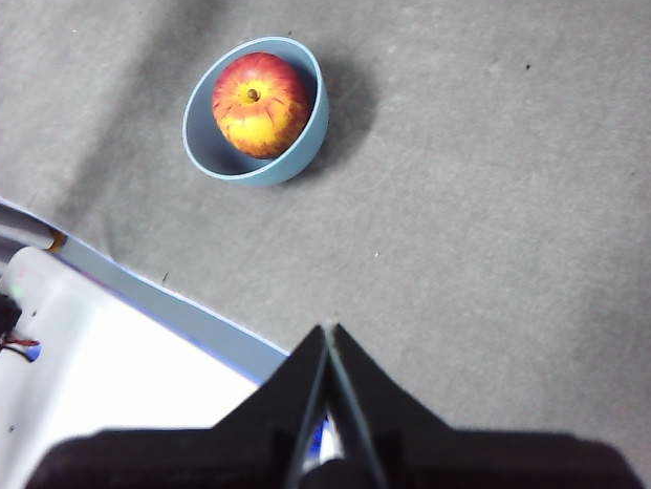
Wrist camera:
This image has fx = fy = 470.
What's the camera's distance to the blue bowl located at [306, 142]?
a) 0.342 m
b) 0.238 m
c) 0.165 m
a) 0.342 m
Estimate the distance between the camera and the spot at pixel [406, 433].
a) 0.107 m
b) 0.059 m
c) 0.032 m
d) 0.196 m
b) 0.059 m
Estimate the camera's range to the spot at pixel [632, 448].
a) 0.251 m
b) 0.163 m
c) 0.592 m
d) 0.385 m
a) 0.251 m
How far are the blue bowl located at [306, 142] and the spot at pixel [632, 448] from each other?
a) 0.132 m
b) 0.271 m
b) 0.271 m
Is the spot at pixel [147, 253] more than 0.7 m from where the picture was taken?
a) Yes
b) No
b) No
